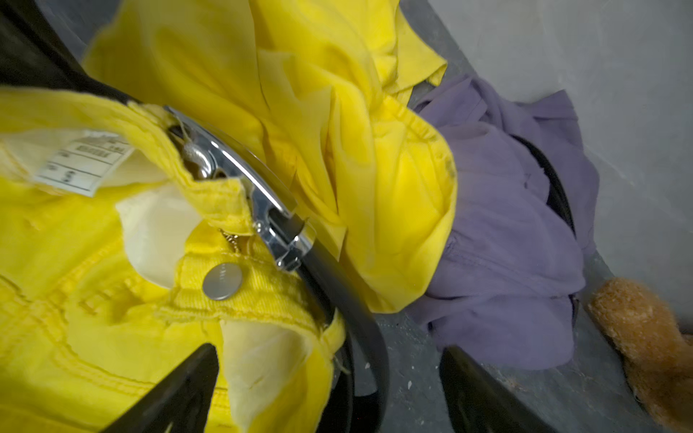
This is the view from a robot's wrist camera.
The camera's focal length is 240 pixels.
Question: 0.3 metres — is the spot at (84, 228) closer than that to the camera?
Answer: yes

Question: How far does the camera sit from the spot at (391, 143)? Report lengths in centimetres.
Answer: 21.2 centimetres

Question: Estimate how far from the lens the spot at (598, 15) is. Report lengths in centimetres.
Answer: 33.3 centimetres

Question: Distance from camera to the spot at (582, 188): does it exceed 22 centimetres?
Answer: yes

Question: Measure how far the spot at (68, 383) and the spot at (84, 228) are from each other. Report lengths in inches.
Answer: 3.3 inches

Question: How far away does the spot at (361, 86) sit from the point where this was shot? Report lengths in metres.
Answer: 0.233 metres

